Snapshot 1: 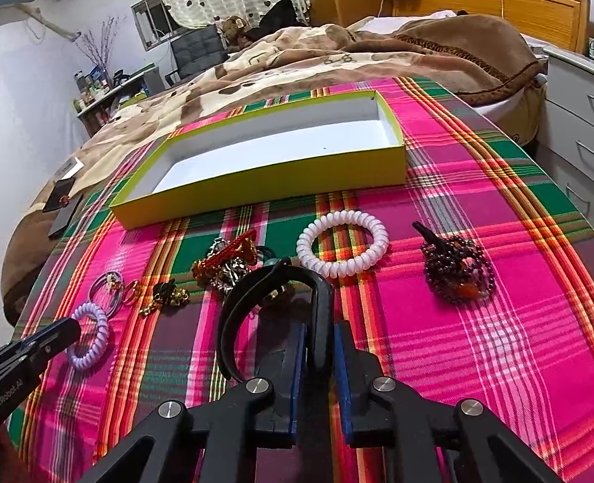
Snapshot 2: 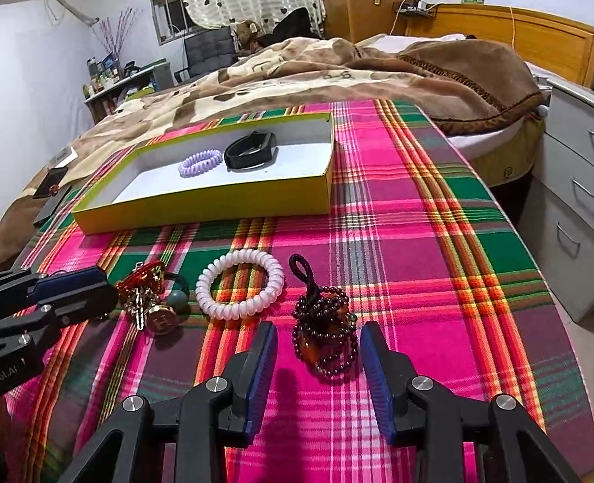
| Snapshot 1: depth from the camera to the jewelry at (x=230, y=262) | 17 centimeters |
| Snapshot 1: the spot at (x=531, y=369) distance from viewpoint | 9 centimeters |
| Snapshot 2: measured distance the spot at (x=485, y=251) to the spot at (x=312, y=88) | 73 centimeters |
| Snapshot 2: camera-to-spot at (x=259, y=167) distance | 28 centimeters |
